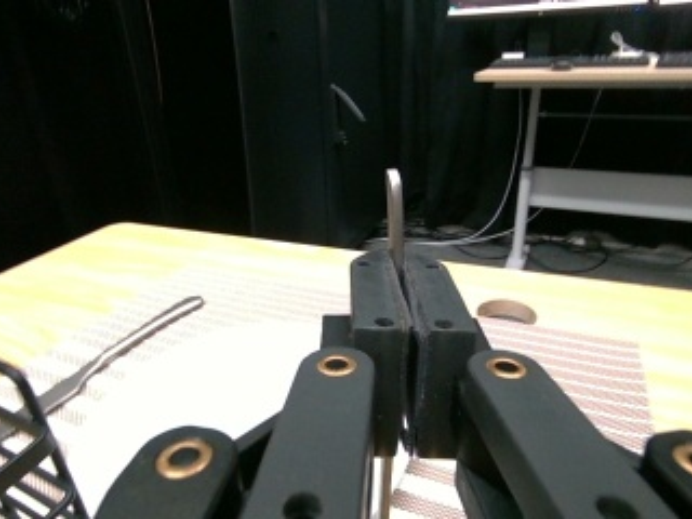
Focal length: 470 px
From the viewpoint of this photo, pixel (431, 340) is 7.6 cm away.
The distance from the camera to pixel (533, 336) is 36.6 cm.
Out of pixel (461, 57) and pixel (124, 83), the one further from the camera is pixel (461, 57).
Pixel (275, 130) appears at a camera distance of 150.5 cm.
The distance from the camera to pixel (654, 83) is 111.9 cm.
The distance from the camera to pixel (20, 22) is 116.7 cm.
